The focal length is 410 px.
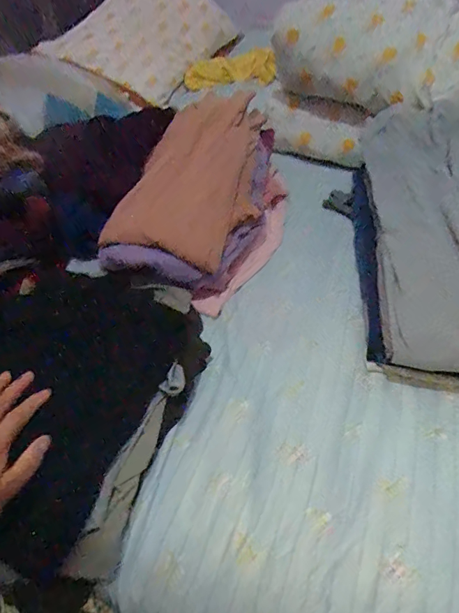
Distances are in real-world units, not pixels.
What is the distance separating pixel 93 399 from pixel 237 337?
0.718ft

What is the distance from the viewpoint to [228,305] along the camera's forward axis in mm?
627

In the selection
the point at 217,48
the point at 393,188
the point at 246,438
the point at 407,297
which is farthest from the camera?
the point at 217,48

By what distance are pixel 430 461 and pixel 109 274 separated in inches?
18.49

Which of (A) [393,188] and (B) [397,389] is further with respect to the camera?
(A) [393,188]

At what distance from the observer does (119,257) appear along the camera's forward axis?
0.578m

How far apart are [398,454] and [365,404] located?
70mm

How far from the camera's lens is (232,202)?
650mm

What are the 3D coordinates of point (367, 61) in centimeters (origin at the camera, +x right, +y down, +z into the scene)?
(25.9, -45.8, 76.5)

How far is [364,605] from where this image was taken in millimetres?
376

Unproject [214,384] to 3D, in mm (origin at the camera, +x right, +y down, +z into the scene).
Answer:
(-20, 102, 535)

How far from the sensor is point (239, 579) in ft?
1.282

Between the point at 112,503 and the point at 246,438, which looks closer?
the point at 112,503

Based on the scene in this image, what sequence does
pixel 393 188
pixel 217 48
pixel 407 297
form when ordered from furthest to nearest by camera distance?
pixel 217 48 > pixel 393 188 > pixel 407 297

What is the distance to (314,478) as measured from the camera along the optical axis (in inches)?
18.04

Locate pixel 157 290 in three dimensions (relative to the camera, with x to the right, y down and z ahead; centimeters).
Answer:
(-10.5, -2.4, 59.9)

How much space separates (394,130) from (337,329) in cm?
37.8

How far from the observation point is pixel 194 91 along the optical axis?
1.173m

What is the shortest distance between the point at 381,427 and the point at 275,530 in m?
0.180

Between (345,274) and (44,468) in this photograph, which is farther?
(345,274)

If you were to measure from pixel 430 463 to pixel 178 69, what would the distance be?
113.7cm

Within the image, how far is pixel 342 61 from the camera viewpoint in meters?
0.786

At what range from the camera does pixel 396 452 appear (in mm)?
475
